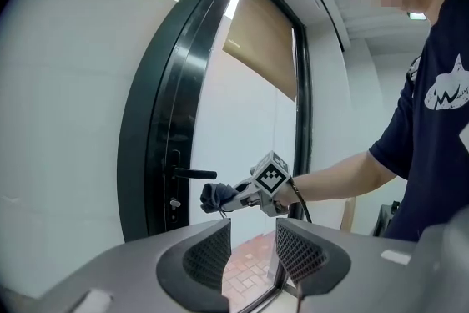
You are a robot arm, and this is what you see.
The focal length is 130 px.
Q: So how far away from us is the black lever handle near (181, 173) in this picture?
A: 29.8 cm
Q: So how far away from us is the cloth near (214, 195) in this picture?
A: 30.8 cm
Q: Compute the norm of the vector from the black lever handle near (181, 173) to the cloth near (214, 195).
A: 10.4 cm
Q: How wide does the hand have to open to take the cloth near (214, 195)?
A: 8.1 cm
